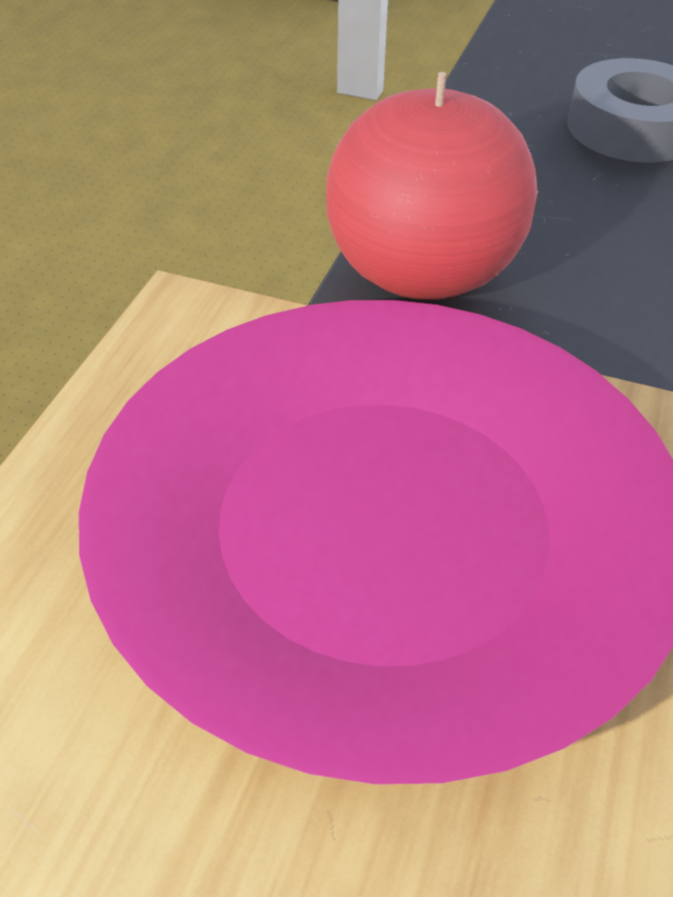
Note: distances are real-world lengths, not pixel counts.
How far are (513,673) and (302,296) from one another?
120.7cm

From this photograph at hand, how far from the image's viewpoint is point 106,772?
0.22 m

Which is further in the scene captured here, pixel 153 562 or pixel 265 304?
pixel 265 304

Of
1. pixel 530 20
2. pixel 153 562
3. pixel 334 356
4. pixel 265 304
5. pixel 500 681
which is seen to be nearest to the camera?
pixel 500 681

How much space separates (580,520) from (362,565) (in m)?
0.06

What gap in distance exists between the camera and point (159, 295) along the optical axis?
34.0cm

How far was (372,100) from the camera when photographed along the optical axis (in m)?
1.81

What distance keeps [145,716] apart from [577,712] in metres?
0.10

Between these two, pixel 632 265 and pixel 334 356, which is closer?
pixel 334 356

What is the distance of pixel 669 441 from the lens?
0.29m

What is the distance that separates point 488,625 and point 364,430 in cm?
7.6

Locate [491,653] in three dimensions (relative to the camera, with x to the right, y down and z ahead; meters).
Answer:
(0.039, 0.051, 0.236)

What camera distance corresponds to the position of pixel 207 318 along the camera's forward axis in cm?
33.2

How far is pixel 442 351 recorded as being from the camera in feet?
0.99

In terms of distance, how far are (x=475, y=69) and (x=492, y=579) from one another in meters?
0.31

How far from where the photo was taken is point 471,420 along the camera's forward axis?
0.960ft

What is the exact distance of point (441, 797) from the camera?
0.22 m

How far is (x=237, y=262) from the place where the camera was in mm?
1452

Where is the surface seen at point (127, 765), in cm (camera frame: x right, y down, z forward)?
(-4.9, 7.4, 22.1)

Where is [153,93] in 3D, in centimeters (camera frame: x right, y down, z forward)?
(-35.3, -68.6, 181.8)

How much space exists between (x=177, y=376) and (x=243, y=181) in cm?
139.5

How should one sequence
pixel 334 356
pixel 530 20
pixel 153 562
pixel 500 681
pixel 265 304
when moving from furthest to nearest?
pixel 530 20 → pixel 265 304 → pixel 334 356 → pixel 153 562 → pixel 500 681

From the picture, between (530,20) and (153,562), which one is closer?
(153,562)
